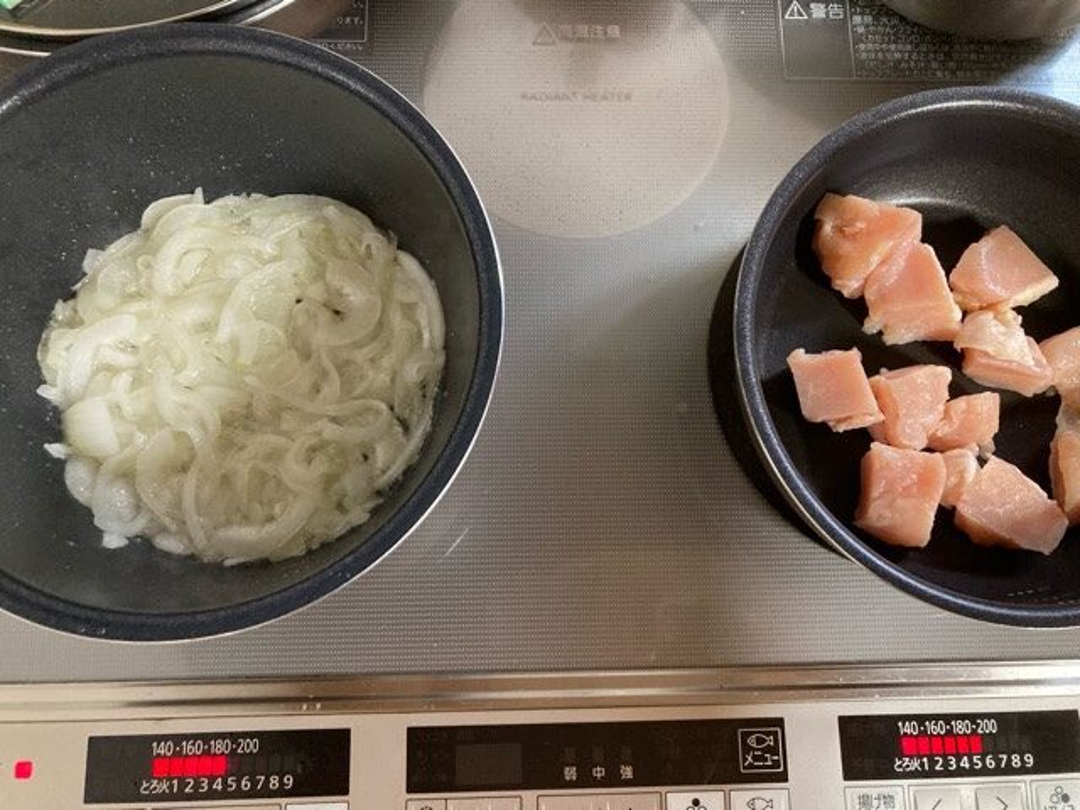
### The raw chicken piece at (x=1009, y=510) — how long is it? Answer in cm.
Probably 4.6 centimetres.

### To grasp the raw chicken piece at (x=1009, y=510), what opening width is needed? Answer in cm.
Probably around 3.2 centimetres.

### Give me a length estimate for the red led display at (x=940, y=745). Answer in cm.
close to 3.4 centimetres

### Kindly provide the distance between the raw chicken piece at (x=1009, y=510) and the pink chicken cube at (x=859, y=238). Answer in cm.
Approximately 13.2 centimetres.

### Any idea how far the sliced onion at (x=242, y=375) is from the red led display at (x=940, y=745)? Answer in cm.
My estimate is 33.4 centimetres.

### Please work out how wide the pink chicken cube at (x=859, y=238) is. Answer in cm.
Maybe 3.6 centimetres.

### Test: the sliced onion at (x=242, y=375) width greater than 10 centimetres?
yes

